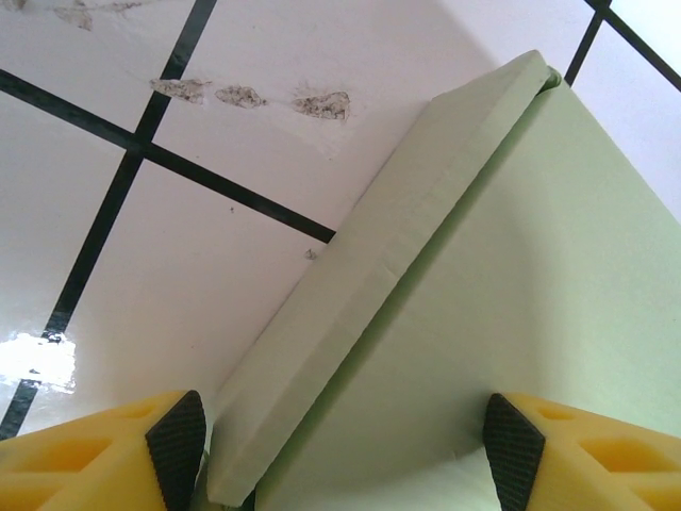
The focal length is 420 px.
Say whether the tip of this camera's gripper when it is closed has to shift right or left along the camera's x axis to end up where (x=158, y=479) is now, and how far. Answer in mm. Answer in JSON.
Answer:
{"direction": "left", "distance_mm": 33}

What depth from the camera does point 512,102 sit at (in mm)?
81

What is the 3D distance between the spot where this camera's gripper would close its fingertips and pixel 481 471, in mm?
34

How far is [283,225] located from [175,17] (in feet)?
0.17

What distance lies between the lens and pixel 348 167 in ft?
0.37

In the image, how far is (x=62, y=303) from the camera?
95mm

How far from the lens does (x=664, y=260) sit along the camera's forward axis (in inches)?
4.03

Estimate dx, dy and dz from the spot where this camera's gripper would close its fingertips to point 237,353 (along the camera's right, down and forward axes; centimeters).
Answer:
(-2.8, -0.9, 1.7)

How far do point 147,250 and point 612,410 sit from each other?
0.400 ft

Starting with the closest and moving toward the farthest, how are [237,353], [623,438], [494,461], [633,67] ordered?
1. [623,438]
2. [494,461]
3. [237,353]
4. [633,67]

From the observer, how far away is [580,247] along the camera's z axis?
3.63 inches

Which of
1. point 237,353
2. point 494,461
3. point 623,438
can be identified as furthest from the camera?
point 237,353

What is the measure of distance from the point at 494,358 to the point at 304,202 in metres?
0.06

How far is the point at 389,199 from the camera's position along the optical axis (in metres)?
0.09

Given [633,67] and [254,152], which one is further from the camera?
[633,67]

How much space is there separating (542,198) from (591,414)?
0.04 metres

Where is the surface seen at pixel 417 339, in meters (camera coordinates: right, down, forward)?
(0.016, 0.016, 0.083)

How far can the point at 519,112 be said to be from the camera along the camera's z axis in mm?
81

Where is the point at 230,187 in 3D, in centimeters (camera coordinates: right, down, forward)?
(-2.7, -1.7, 10.3)

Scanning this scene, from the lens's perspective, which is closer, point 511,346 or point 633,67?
point 511,346

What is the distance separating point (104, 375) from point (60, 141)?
55mm

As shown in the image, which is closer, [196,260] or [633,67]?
[196,260]

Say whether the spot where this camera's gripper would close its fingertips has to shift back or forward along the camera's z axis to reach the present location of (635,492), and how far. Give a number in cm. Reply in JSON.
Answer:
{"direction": "back", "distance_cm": 3.8}

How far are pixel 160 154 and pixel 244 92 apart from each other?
25 millimetres

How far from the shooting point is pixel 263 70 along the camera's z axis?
3.98 inches

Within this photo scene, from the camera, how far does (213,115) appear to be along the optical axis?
3.91 inches

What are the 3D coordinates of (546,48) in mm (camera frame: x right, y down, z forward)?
(62, -63, 125)
